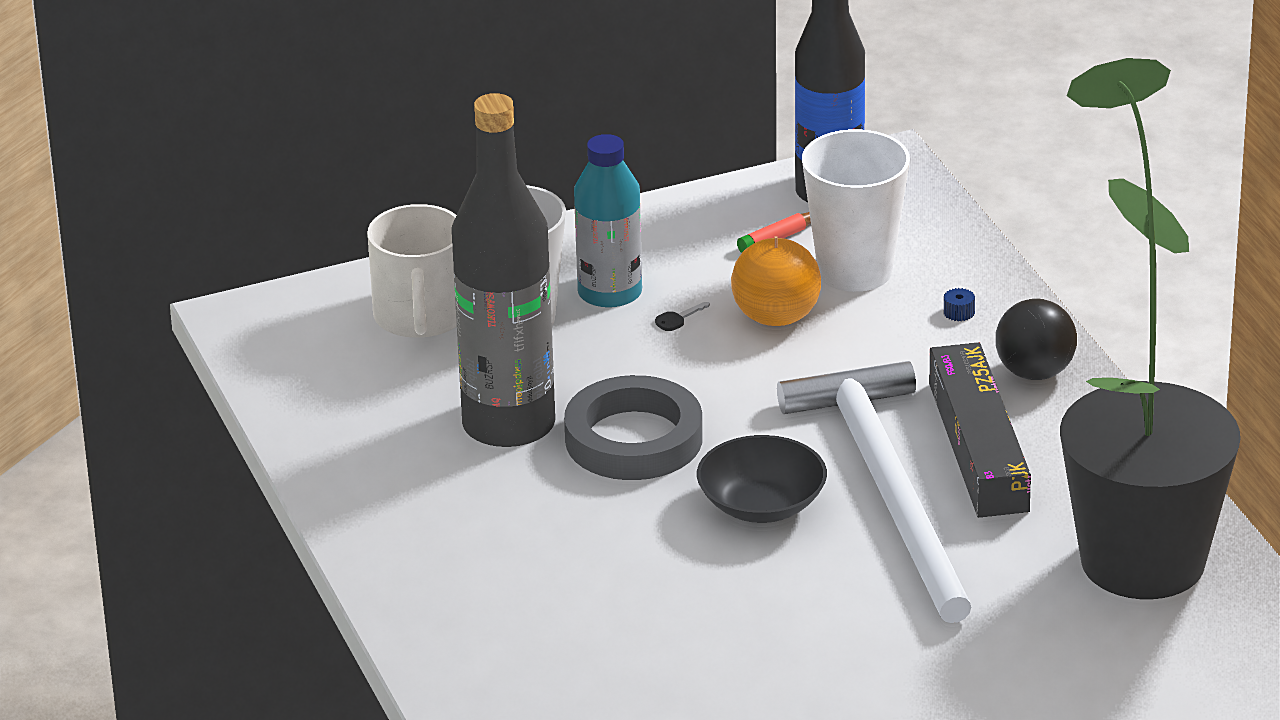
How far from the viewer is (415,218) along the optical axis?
12.236ft

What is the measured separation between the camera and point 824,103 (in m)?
3.796

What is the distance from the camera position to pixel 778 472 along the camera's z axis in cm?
352.8

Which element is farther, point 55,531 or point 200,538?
point 55,531

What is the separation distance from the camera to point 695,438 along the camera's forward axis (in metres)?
3.551

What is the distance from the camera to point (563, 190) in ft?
14.023

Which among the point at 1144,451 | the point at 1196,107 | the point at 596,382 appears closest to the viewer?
the point at 1144,451

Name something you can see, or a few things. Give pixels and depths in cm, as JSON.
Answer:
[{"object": "gear", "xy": [959, 304], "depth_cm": 370.0}, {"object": "hammer", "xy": [884, 465], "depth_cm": 350.4}]

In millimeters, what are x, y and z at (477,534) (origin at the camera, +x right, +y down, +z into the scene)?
(-127, 137, 3483)

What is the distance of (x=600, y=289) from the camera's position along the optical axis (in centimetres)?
372.7

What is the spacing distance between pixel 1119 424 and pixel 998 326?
0.267 metres

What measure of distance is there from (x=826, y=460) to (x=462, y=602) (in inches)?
13.18

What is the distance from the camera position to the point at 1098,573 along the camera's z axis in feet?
11.160

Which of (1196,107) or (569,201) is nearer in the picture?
(569,201)

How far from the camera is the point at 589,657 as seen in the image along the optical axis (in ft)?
11.005

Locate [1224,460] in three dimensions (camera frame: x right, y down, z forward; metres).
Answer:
(0.438, 0.075, 3.335)

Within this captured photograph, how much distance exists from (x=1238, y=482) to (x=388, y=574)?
1.169 m

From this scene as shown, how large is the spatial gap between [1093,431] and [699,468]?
12.80 inches
